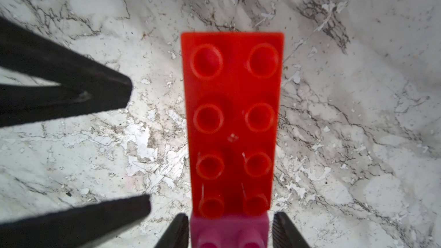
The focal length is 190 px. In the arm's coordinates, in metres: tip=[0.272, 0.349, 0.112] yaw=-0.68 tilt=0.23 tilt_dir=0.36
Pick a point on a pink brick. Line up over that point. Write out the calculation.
Pink brick: pixel (229, 245)
Where the gripper would land: (226, 226)
Error right in the image ≈ -0.001 m
Error up in the image ≈ 0.007 m, after correcting for the viewing angle (in raw pixels, the point is below the landing spot)
Image right, in the arm's axes = (cos(yaw), sin(yaw)) = (cos(-0.68), sin(-0.68)) = (0.778, -0.629)
Image up, in the arm's axes = (-sin(yaw), cos(yaw)) = (0.629, 0.778)
Move = error right · image right + error up · image up = -0.001 · (0.778, -0.629) + 0.007 · (0.629, 0.778) = (0.004, 0.006) m
New position = tip + move = (0.272, 0.349) + (0.004, 0.006) = (0.276, 0.355) m
Distance to move = √(0.004² + 0.006²) = 0.007 m
Lined up already (within 0.02 m)? 0.007 < 0.02, so yes
